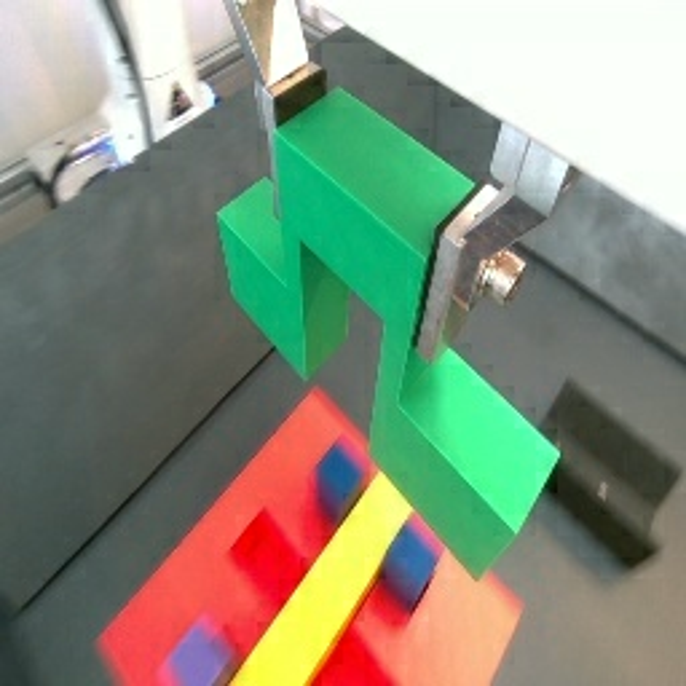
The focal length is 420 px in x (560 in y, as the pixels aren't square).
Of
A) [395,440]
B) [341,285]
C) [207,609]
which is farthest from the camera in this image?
[207,609]

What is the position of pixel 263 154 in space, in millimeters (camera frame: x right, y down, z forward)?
(-83, -169, 490)

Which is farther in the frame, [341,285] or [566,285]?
[566,285]

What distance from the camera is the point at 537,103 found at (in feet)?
0.22

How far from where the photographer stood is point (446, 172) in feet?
0.45

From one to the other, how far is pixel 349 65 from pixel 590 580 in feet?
1.70

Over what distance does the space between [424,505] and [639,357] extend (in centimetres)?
46.8

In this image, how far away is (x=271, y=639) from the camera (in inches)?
11.39

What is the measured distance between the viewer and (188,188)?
44.0 centimetres

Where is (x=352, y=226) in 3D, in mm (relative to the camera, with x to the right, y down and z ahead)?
(6, -29, 135)

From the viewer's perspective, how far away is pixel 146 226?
417 millimetres

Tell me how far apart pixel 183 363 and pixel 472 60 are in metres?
0.41

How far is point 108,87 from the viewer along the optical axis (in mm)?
833

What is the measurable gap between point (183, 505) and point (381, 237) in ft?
1.19

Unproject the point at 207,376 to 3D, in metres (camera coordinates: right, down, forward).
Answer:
(-0.138, 0.025, 0.456)

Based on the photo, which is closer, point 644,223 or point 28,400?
point 28,400

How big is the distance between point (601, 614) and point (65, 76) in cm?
100.9

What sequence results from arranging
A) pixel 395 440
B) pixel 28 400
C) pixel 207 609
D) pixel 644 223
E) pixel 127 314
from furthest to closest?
1. pixel 644 223
2. pixel 127 314
3. pixel 28 400
4. pixel 207 609
5. pixel 395 440

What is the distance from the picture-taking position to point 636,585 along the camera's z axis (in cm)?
38.6

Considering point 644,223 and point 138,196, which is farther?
point 644,223

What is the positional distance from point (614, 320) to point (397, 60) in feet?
1.30

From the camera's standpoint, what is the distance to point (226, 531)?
35.1 cm

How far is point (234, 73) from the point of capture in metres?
0.94
